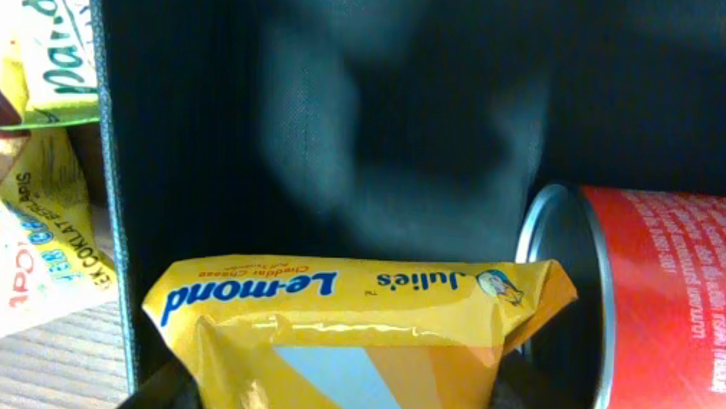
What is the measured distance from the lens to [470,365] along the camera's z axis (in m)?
0.071

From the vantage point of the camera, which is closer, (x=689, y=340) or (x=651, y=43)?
(x=689, y=340)

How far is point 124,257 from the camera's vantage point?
0.271 ft

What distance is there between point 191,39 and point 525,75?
0.308 ft

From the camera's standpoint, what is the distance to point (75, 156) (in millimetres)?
156

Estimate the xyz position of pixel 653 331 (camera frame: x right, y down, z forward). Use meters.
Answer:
(0.054, 0.024, 0.090)

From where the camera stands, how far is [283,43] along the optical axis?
0.140 meters

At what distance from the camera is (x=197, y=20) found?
111mm

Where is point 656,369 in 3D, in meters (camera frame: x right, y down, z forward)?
(0.054, 0.030, 0.089)

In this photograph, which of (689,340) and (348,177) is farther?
(348,177)

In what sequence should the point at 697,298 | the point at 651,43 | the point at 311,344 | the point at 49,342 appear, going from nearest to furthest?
1. the point at 311,344
2. the point at 697,298
3. the point at 651,43
4. the point at 49,342

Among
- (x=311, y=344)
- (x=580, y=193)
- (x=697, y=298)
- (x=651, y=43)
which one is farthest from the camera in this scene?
(x=651, y=43)

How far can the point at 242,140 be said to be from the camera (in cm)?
15.0

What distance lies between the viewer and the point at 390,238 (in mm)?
157

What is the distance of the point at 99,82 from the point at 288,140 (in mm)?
78

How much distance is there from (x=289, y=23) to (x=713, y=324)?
0.126 metres

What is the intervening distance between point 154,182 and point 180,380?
4.3cm

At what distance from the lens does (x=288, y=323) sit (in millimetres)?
70

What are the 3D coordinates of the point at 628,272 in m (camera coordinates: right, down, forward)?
(0.052, 0.013, 0.094)

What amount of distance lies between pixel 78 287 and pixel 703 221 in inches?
6.47

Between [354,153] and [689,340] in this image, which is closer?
[689,340]

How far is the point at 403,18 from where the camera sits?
136 millimetres

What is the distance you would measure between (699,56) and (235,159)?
140mm
